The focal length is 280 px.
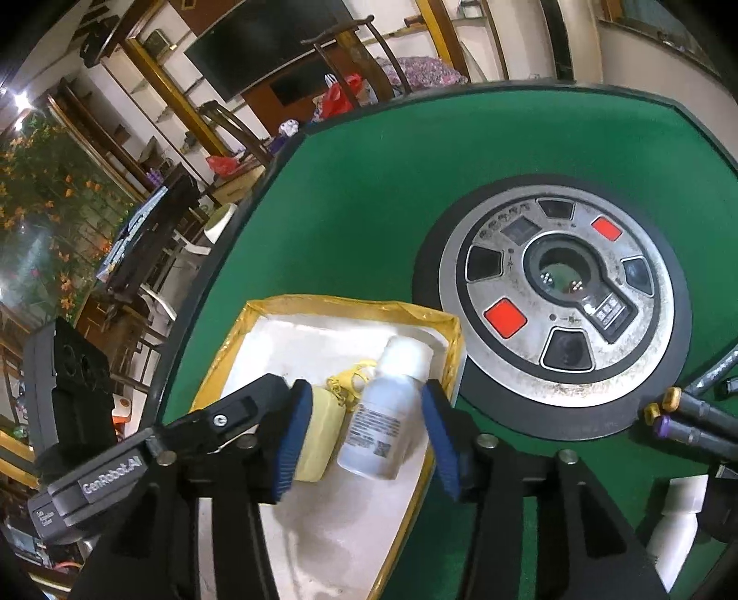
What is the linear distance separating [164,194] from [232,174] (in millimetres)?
913

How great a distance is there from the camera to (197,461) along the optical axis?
0.242 feet

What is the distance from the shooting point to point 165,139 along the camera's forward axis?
1.93 metres

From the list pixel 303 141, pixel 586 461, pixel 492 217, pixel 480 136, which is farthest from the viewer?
pixel 303 141

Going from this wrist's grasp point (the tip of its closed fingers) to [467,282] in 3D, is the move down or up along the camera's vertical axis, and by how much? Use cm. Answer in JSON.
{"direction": "up", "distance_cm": 5.7}

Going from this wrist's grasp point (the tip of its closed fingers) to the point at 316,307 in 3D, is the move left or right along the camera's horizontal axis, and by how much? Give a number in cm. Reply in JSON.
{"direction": "left", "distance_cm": 3.9}

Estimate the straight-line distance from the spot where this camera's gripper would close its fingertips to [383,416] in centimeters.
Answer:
1.6

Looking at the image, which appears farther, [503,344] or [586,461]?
[503,344]

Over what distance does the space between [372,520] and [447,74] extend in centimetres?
197.2

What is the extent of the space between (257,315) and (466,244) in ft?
0.62

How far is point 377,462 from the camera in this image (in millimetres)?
120

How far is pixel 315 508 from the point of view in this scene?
0.14 meters

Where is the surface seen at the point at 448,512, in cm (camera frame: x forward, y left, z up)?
(12.7, -4.6, -11.5)

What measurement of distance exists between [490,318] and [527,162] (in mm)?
192

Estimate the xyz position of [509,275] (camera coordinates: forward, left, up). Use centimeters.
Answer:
(18.5, -10.2, 2.5)

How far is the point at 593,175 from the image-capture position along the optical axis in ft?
0.63

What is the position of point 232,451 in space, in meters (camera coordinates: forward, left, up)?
(0.076, 0.044, -0.046)

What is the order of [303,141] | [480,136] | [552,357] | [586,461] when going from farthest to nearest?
[303,141] > [480,136] > [552,357] > [586,461]

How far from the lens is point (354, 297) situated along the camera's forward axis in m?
0.23

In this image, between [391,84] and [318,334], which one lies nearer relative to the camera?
[318,334]

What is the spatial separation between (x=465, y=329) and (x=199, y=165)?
10.205 ft

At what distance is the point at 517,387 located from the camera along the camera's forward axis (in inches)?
5.79

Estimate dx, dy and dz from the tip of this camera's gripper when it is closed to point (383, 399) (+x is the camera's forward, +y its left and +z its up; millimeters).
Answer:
(5, -7, -7)

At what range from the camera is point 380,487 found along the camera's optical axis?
0.13 metres

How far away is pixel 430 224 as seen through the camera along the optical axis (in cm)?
24.2

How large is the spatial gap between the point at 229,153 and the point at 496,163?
2834mm
